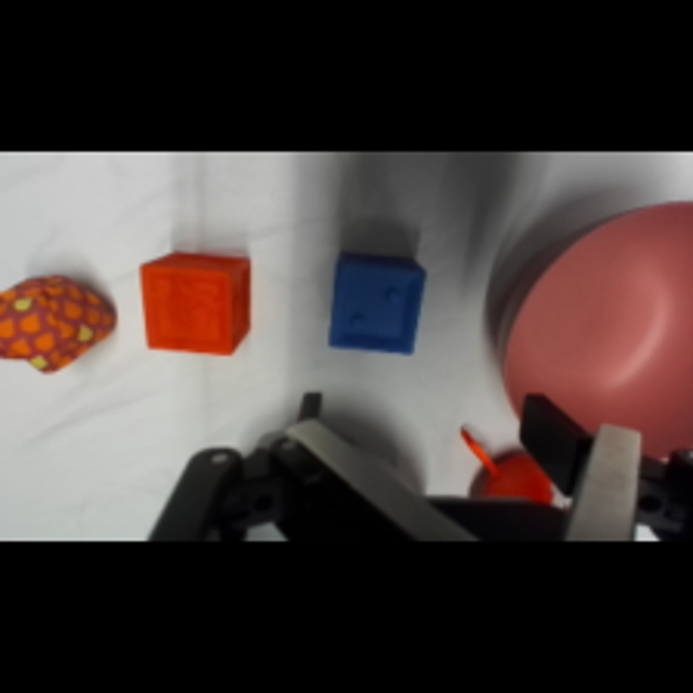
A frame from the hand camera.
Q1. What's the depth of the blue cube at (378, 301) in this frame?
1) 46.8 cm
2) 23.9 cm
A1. 2)

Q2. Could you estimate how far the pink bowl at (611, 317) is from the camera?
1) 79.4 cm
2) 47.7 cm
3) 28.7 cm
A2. 3)

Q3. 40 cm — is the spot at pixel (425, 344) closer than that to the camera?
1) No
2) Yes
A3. 2)

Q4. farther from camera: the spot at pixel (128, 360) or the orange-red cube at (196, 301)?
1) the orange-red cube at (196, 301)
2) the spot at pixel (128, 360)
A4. 2)

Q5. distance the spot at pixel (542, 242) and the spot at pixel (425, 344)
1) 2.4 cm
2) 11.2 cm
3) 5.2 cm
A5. 2)

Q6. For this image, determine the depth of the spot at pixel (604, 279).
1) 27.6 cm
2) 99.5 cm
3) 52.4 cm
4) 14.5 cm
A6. 1)

